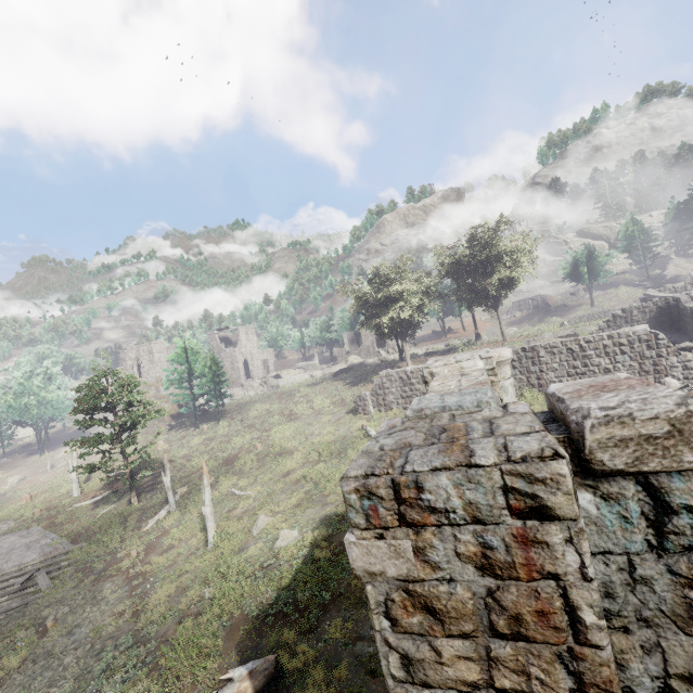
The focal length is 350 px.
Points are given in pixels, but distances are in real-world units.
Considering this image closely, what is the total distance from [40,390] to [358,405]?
49322 mm

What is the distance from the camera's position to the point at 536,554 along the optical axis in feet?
6.13

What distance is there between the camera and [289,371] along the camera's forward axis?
2311 inches

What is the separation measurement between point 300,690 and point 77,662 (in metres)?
8.58

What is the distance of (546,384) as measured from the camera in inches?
761

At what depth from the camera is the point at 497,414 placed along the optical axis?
274 centimetres

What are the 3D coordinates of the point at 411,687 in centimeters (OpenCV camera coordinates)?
(40, 212, 216)

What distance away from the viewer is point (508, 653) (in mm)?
1955

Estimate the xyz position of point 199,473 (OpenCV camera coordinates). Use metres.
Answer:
(-10.71, 9.23, 25.17)

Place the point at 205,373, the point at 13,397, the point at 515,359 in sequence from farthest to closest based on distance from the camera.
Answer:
the point at 13,397
the point at 205,373
the point at 515,359

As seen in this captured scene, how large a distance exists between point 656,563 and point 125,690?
11698mm

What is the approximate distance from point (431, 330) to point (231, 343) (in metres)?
42.9

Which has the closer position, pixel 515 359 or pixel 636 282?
pixel 515 359

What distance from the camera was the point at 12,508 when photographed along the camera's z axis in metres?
30.3

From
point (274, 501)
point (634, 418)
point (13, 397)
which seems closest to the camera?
point (634, 418)

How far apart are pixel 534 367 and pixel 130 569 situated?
22328mm

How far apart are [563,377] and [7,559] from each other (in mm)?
32969

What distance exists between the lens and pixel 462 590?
6.59 ft

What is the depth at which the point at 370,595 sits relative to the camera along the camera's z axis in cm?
220

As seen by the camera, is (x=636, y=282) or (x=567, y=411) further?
(x=636, y=282)

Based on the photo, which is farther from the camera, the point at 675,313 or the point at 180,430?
the point at 180,430

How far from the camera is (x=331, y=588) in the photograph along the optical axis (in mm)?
9722

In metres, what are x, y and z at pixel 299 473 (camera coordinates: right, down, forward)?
(-2.63, 7.16, 19.55)
